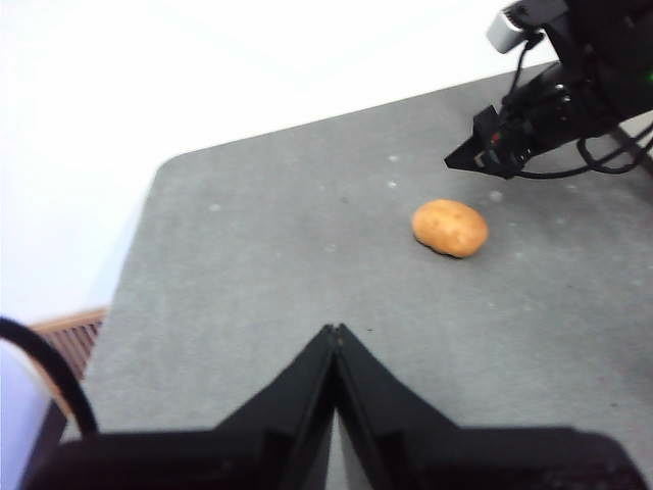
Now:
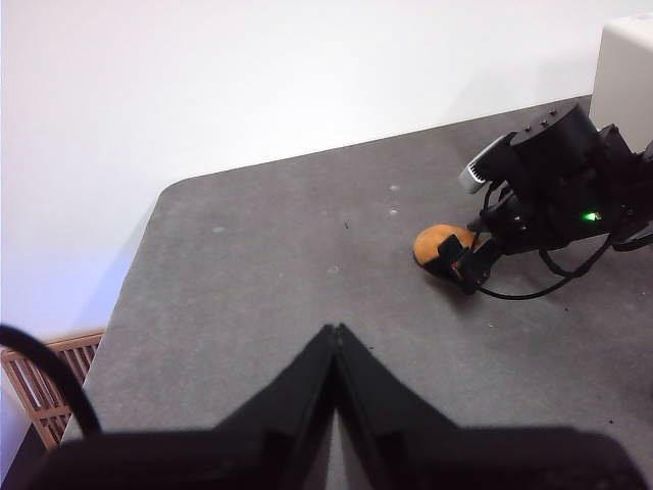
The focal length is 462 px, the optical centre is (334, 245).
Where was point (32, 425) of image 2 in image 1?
[51, 399]
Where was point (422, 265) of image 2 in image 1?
[422, 242]
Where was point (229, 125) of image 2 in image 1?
[221, 96]
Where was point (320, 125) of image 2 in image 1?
[317, 92]
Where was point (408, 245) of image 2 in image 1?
[407, 220]
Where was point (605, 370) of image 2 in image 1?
[608, 350]
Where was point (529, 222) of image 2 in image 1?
moved
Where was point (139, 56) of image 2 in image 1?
[123, 27]
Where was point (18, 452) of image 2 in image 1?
[37, 425]
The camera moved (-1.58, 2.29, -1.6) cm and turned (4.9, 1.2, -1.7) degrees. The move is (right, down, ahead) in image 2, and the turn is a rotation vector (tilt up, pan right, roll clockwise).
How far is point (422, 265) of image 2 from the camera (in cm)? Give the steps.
Match in image 1: (422, 242)
Lens distortion: small
Without the rotation = (422, 242) rotated by (-4.9, -1.2, 1.7) degrees = (412, 284)
Disparity in y = 284 - 265 = 19 px
Pixels from centre = 284 - 245 = 39 px
Depth = (focal length · move down - pixels from centre · move ahead) / disparity = (462 · 2.29 - 39 · (-1.6)) / 19 = (1057.98 - (-62.4)) / 19 = 1120.38 / 19 = 59.0 cm
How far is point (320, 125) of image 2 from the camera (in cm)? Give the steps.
Match in image 1: (317, 92)
Lens distortion: small
Without the rotation = (317, 92) rotated by (-4.9, -1.2, 1.7) degrees = (312, 134)
Disparity in y = 134 - 125 = 9 px, too small to triangulate
Depth ≈ 89.1 cm
